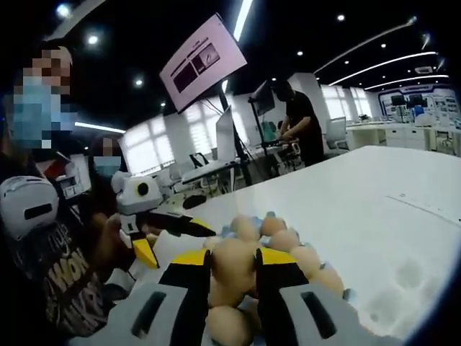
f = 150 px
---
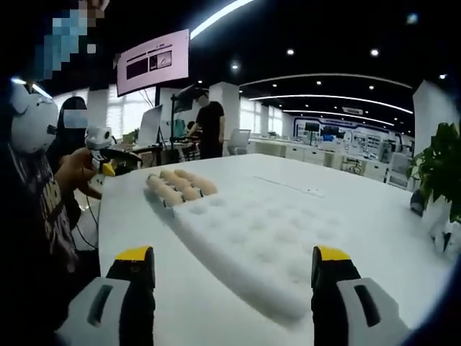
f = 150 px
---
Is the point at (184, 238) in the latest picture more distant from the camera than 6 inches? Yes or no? Yes
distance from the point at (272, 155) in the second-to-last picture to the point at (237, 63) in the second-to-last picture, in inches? 65.7 inches
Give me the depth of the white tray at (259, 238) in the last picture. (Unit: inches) 8.7 inches
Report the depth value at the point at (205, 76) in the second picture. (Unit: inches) 148.2 inches
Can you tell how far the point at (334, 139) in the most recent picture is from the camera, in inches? 116.2 inches
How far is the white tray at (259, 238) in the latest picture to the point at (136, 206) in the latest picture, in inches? 12.5 inches
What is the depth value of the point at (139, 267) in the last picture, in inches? 2.6 inches
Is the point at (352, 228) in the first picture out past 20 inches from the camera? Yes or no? No
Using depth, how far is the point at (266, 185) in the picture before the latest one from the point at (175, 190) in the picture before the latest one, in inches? 153.9 inches
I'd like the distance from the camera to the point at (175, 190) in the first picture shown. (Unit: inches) 160.6 inches
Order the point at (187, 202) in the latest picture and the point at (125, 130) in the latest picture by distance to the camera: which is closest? The point at (187, 202) in the latest picture
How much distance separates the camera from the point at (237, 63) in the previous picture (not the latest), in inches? 20.7 inches
